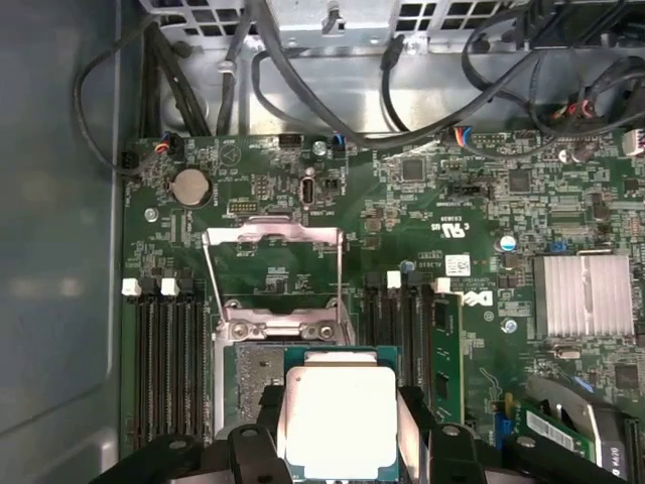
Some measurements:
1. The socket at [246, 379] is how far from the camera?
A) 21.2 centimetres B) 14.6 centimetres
A
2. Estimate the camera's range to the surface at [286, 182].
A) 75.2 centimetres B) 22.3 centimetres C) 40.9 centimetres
B
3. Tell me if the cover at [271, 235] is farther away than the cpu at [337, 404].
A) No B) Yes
B
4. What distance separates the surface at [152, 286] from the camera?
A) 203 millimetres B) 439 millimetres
A
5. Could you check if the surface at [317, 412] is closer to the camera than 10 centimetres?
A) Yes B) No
B
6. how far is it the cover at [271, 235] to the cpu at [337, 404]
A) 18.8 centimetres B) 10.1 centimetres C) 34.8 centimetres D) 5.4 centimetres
B
